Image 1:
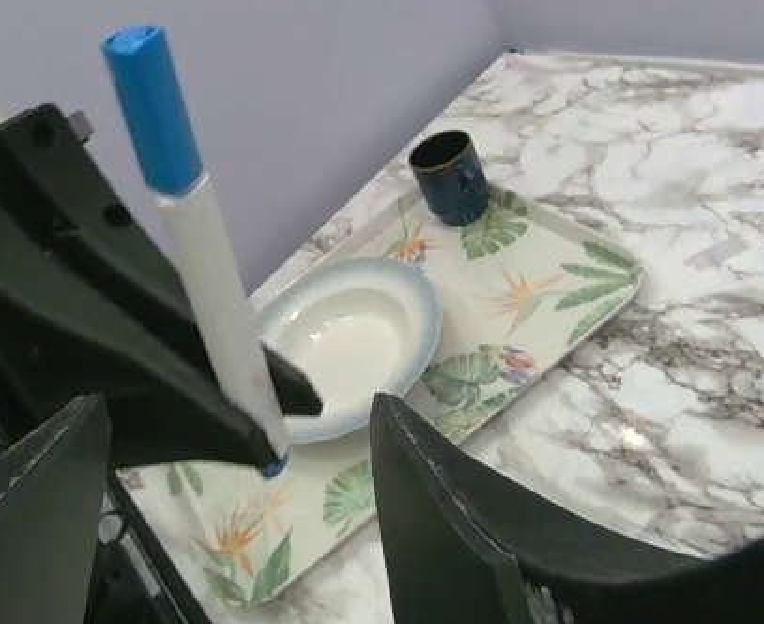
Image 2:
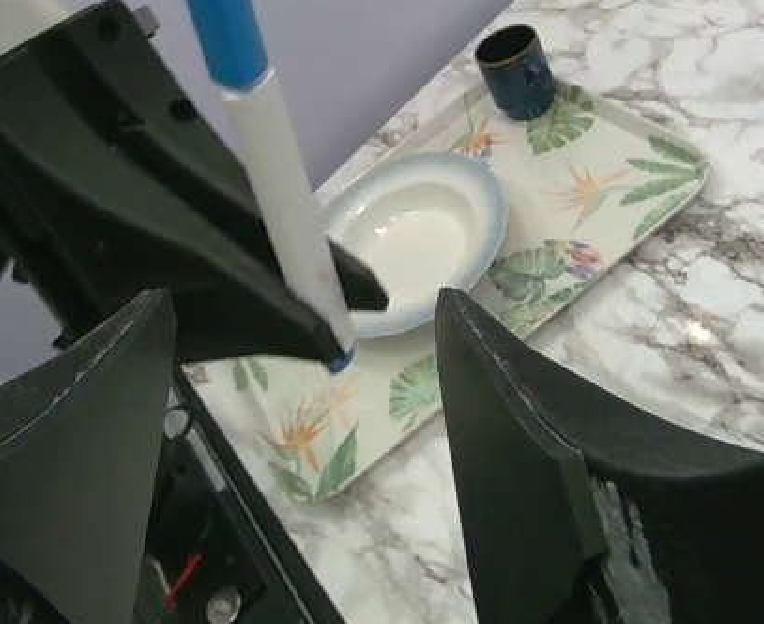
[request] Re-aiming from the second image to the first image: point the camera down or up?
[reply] up
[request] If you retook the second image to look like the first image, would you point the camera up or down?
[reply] up
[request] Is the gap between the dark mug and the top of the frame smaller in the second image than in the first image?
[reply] yes
